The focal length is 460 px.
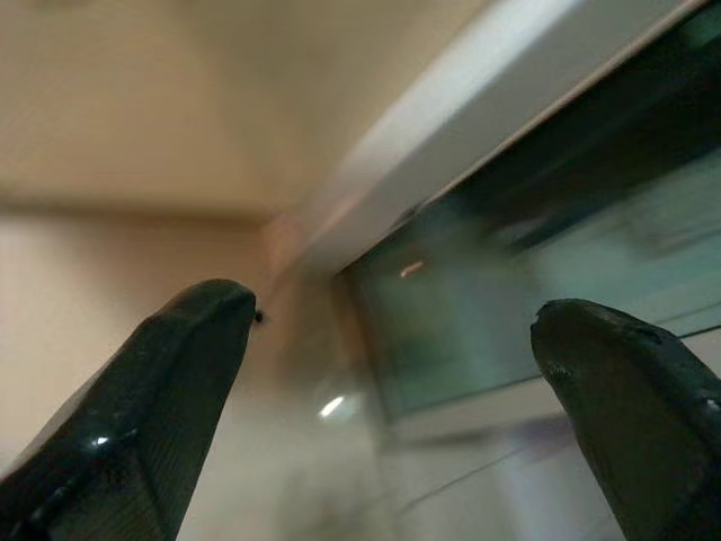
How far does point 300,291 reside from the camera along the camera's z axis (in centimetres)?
92.8

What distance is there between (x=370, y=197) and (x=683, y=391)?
69.5 centimetres

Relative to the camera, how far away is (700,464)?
0.062 meters

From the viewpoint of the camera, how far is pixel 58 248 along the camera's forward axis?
795 mm

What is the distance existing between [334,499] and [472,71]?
0.709 metres

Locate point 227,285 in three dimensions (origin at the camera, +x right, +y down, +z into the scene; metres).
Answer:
(-0.027, 0.004, 0.094)

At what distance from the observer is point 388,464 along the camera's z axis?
863 mm

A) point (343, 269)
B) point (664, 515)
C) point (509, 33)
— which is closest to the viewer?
point (664, 515)

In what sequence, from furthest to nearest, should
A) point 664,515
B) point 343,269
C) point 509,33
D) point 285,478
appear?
point 343,269 → point 285,478 → point 509,33 → point 664,515

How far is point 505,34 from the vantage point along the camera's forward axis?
50.4 cm

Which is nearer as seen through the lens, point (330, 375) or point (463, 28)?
point (463, 28)

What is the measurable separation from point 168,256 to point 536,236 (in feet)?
2.150

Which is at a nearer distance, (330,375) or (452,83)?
(452,83)

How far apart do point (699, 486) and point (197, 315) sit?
0.256 feet

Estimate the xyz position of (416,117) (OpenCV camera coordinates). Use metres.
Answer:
(0.075, -0.195, 0.610)

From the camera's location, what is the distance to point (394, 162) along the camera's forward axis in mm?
669

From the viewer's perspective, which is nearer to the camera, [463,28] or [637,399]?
[637,399]

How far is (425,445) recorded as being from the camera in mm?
869

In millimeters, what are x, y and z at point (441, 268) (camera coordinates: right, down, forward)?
(159, 8, 902)

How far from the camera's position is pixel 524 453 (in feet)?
2.527

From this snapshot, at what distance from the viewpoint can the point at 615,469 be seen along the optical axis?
78mm

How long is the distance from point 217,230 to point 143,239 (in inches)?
5.19
